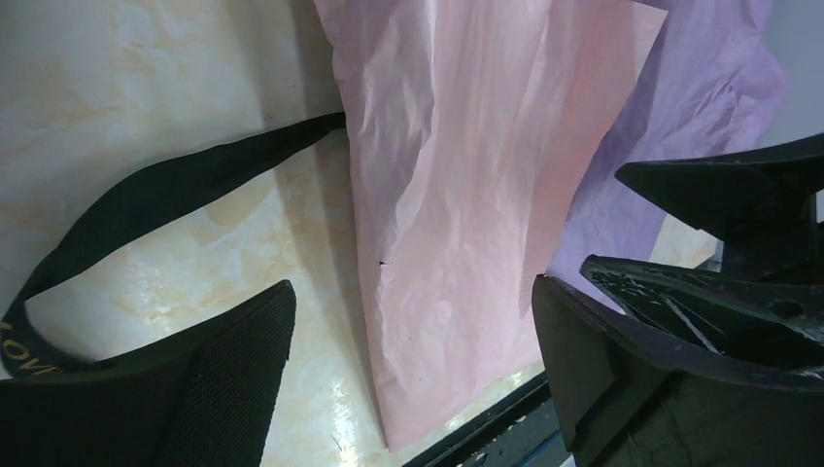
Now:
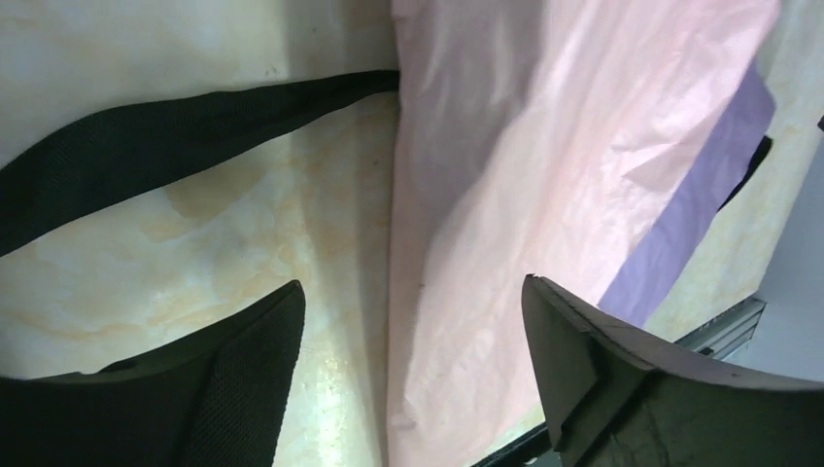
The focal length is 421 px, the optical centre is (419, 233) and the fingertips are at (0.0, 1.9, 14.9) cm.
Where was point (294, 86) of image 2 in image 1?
[274, 133]
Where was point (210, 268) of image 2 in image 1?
[239, 261]
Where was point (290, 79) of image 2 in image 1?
[280, 123]
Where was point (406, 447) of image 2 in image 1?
[393, 401]
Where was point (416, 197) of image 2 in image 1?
[369, 201]
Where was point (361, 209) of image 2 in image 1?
[344, 209]
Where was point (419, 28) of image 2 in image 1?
[354, 87]
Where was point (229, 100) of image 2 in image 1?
[227, 150]
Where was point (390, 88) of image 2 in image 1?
[343, 126]
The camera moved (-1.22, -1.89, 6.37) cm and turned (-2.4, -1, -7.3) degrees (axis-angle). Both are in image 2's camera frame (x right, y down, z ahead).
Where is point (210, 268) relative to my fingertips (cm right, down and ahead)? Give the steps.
In image 1: (239, 261)
Lens distortion: small
Corrected for the turn = (239, 261) rotated by (2.4, 1, 7.3) degrees = (247, 221)
Parallax in y = 221 - 268 = -47 px
Pixels from centre = 221 - 233 = -12 px
Depth = (focal length · move down - pixels from centre · move ahead) / parallax = (421 · (-1.89) - (-12) · 6.37) / (-47) = (-795.69 - (-76.44)) / (-47) = -719.25 / (-47) = 15.3 cm
Right of the camera = (x - centre x) · depth / focal length = (210 - 419) · 15.3 / 421 = -7.6 cm
Down from the camera = (y - centre y) · depth / focal length = (268 - 233) · 15.3 / 421 = 1.3 cm
Offset = (right, down, depth) - fingertips = (-7.6, 1.3, 15.3) - (0.0, 1.9, 14.9) = (-7.6, -0.6, 0.4) cm
Between the fingers? no
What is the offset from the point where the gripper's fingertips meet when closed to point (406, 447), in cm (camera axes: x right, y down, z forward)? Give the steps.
In image 1: (393, 401)
Lens distortion: small
Corrected for the turn = (393, 401) rotated by (2.4, 1, 7.3) degrees = (381, 377)
Parallax in y = 377 - 447 = -70 px
Pixels from centre = 377 - 233 = 144 px
Depth = (focal length · move down - pixels from centre · move ahead) / parallax = (421 · (-1.89) - 144 · 6.37) / (-70) = (-795.69 - 917.28) / (-70) = -1712.97 / (-70) = 24.5 cm
Right of the camera = (x - centre x) · depth / focal length = (406 - 419) · 24.5 / 421 = -0.8 cm
Down from the camera = (y - centre y) · depth / focal length = (447 - 233) · 24.5 / 421 = 12.5 cm
Offset = (right, down, depth) - fingertips = (-0.8, 12.5, 24.5) - (0.0, 1.9, 14.9) = (-0.8, 10.6, 9.6) cm
Between the fingers? no
